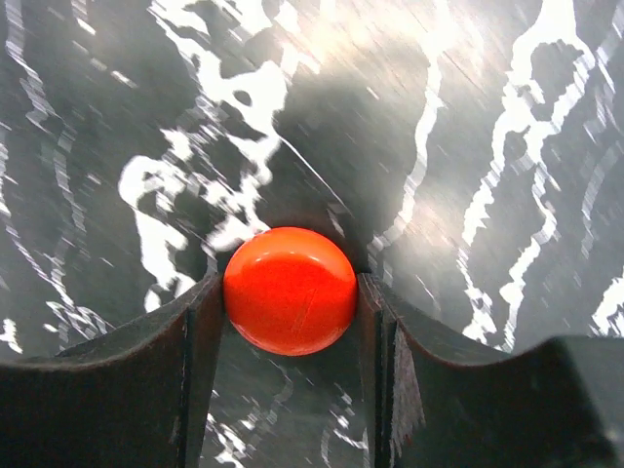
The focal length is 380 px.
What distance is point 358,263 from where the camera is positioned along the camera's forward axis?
0.150 m

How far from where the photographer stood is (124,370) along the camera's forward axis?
0.064 metres

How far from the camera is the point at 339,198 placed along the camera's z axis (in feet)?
0.465

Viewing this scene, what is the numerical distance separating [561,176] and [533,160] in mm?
12

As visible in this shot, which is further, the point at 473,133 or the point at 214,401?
the point at 214,401

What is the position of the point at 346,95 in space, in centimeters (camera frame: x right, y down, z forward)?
(1.2, -4.8, 13.0)

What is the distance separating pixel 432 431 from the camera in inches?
2.68

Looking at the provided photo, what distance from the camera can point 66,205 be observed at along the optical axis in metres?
0.147

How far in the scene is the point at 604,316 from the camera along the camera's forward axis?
0.503 ft

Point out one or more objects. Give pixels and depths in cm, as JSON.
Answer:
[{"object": "red round puck", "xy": [290, 290], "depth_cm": 13.0}]

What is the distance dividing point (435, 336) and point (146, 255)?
4.59 inches

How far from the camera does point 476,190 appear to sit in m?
0.139

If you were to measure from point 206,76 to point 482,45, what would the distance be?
0.092 m

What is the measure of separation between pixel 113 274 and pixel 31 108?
0.220ft

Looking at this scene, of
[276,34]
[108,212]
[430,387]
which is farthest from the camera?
[108,212]

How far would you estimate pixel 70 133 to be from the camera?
138mm

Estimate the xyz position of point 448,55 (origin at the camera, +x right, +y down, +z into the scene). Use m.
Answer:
(0.045, -0.060, 0.125)

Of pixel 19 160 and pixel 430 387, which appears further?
pixel 19 160
